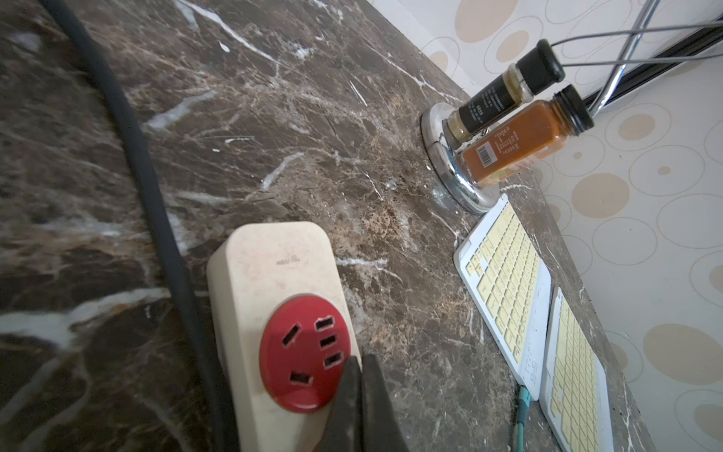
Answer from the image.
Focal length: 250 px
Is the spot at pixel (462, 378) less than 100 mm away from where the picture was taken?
No
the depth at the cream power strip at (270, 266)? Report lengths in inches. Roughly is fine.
Its depth is about 4 in.
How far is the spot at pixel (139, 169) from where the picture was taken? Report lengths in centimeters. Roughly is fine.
Its depth is about 10 cm.
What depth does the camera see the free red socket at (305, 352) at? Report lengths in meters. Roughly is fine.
About 0.09 m from the camera.
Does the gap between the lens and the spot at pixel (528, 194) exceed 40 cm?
Yes
